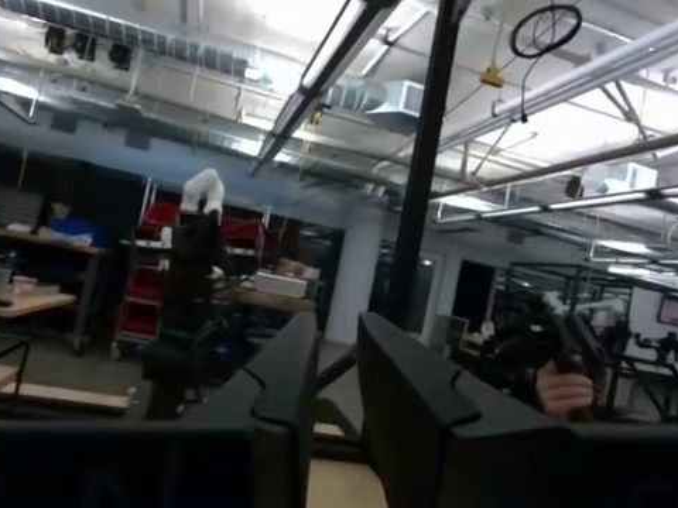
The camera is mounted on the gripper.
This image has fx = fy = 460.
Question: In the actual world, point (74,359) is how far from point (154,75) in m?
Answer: 2.44

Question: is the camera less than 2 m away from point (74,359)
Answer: nope

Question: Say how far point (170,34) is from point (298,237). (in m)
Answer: 2.26

